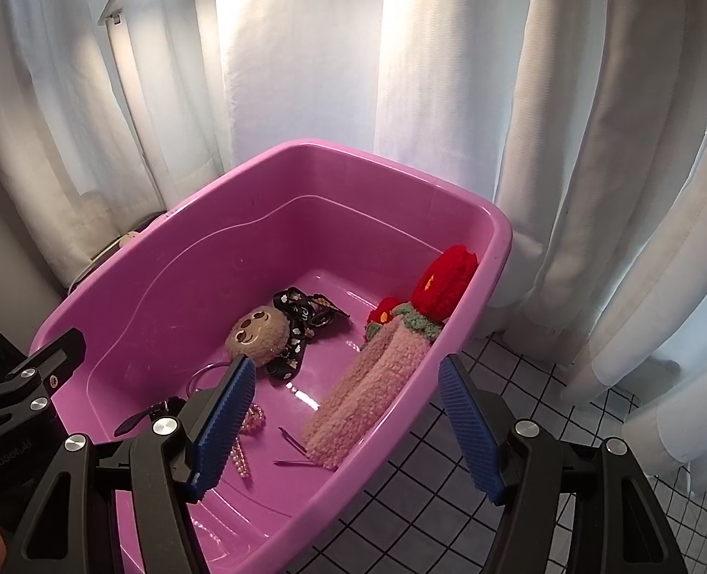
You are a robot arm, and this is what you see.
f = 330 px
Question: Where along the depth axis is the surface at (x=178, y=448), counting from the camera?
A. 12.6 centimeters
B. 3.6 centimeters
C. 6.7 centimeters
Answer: C

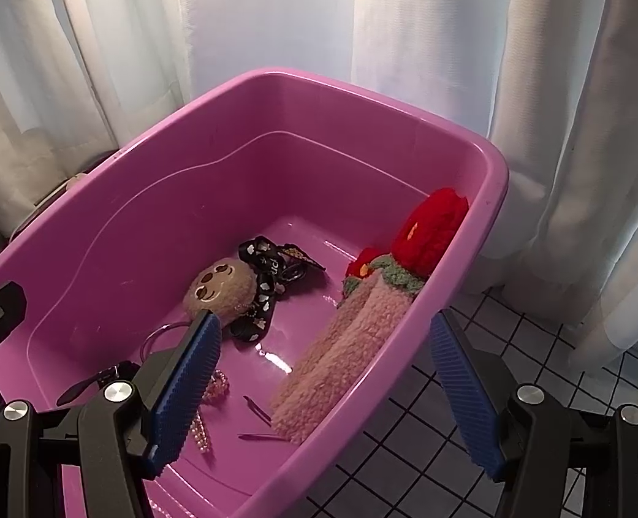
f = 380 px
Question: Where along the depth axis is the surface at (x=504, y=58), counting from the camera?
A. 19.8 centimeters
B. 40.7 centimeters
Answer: A

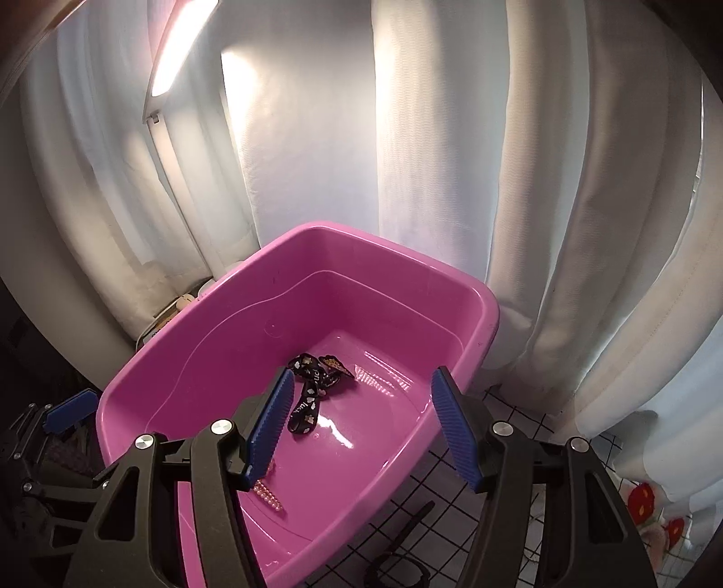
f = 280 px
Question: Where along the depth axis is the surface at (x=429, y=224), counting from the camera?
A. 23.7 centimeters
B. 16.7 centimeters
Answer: A

